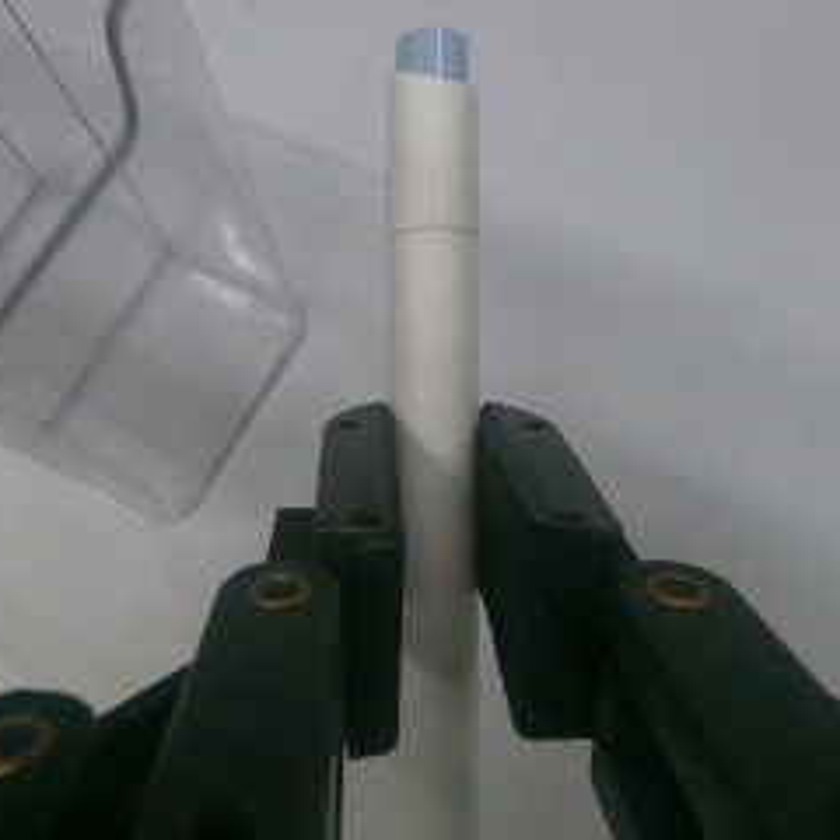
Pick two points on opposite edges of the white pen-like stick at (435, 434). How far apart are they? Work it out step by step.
Physical size ≈ 1.0 cm
Edge pixels: (400, 434), (474, 434)
Apparent size = 474 - 400 = 74 px
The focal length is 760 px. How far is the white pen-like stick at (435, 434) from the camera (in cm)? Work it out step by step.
Depth = focal length · physical size / apparent size = 760 · 1.0 / 74 = 10.3 cm
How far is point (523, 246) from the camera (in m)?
0.185
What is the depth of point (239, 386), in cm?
17.8
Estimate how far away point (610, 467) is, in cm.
16.6
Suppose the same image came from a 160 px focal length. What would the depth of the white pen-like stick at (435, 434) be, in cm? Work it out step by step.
Depth = focal length · physical size / apparent size = 160 · 1.0 / 74 = 2.2 cm
